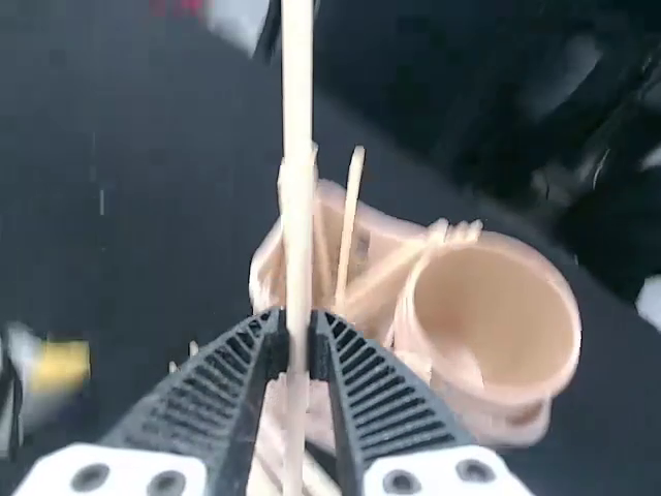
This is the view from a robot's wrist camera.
Measure point (605,409) to point (657,369), straight line. Measure in millimetres. Number only.

65

Camera-wise, point (121,409) or point (657,369), which is closer?

point (121,409)

Figure out the depth difference between point (362,187) and the closer point (106,299)
Measure in millimetres. Number only.

88

How far from point (106,299) is point (121,409) (millimetres)? Number only.

81

Guess how far point (21,75) is from the lens. Measure in millimetres. Number only.

442

distance camera point (605,409)
Measure in millimetres. Number only.

366

Quick one: depth of point (402,189) (millimetres)? Number only.

445

